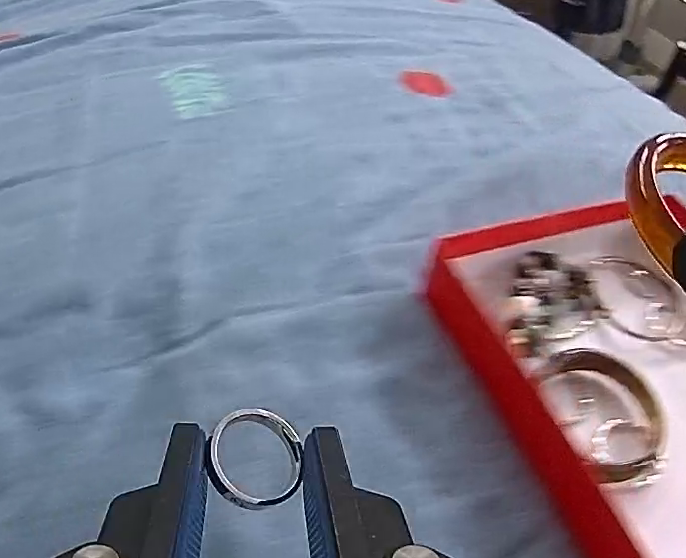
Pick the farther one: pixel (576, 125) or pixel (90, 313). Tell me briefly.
Pixel (576, 125) is the more distant one.

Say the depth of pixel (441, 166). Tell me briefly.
It's about 42.1 cm away.

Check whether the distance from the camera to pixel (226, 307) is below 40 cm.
Yep

